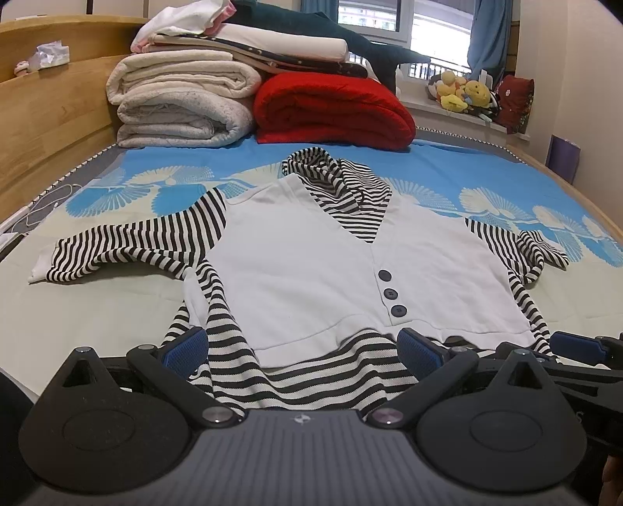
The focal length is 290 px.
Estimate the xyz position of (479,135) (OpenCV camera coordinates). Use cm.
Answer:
(98.1, -71.3, 131.2)

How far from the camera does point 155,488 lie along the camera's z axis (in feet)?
0.112

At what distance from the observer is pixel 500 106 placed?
125.9 cm

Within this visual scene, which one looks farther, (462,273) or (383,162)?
(383,162)

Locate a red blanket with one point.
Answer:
(335, 109)

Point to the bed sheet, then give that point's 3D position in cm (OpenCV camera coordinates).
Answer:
(448, 167), at (48.9, -32.1, 87.5)

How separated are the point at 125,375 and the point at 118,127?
4.150ft

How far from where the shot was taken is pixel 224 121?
0.847 m

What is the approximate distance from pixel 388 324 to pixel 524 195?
85.5 cm

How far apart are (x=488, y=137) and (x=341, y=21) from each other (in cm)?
139.4

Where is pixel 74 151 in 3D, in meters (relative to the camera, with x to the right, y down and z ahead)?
(-0.832, -0.394, 0.732)

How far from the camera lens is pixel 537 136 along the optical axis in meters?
1.159

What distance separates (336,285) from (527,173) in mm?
1212

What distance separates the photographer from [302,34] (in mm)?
858

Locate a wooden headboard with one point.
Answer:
(47, 117)

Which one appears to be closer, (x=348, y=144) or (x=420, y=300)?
(x=420, y=300)

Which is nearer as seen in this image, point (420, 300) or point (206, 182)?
point (420, 300)

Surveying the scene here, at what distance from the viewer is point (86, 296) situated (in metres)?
0.348

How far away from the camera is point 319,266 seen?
0.417 metres

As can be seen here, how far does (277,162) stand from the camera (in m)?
0.777
